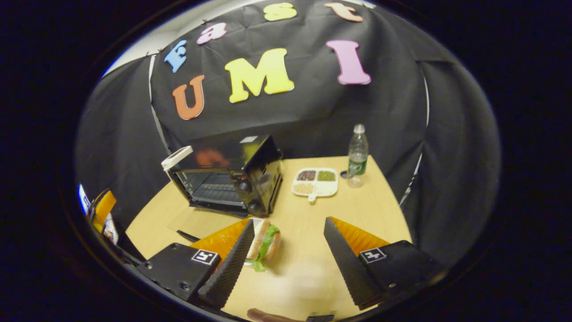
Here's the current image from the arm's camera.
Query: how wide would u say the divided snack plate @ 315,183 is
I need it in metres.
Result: 0.159 m
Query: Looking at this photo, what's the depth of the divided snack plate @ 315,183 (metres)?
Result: 0.492 m
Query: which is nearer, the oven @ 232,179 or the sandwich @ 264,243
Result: The sandwich
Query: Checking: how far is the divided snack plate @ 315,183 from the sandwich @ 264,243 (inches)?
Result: 12.5 in
